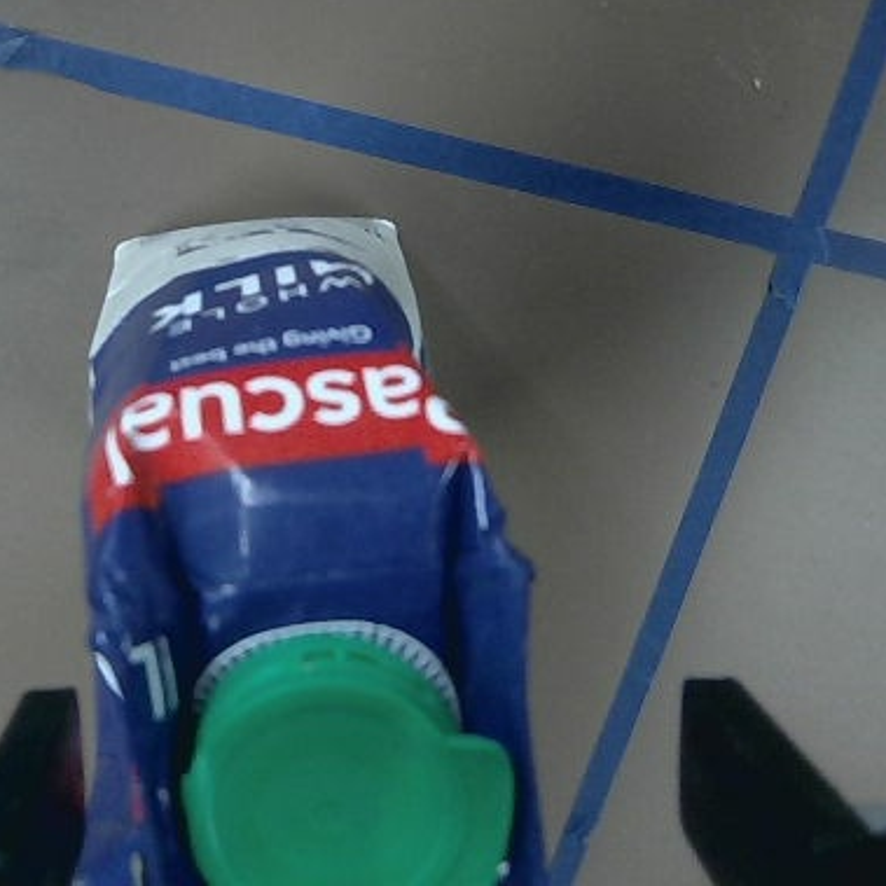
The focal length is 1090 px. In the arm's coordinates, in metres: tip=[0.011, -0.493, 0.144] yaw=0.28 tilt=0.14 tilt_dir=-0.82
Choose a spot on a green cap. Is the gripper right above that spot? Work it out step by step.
Green cap: at (340, 774)
Spot straight below the gripper: (308, 422)
Error right in the image ≈ -0.009 m, after correcting for the viewing angle (in raw pixels, the point is right of the landing spot)
Error up in the image ≈ 0.023 m, after correcting for the viewing angle (in raw pixels, the point is below the landing spot)
Image right, in the arm's axes = (cos(yaw), sin(yaw)) = (cos(0.28), sin(0.28)) = (0.961, 0.276)
Image up, in the arm's axes = (-sin(yaw), cos(yaw)) = (-0.276, 0.961)
Move = error right × image right + error up × image up = -0.009 × (0.961, 0.276) + 0.023 × (-0.276, 0.961) = (-0.015, 0.020) m
Target = tip + move = (0.011, -0.493) + (-0.015, 0.020) = (-0.004, -0.473) m
Length of the move = √((-0.015)² + 0.020²) = 0.025 m
Lined up (within 0.02 m)? 0.025 ≥ 0.02, so no
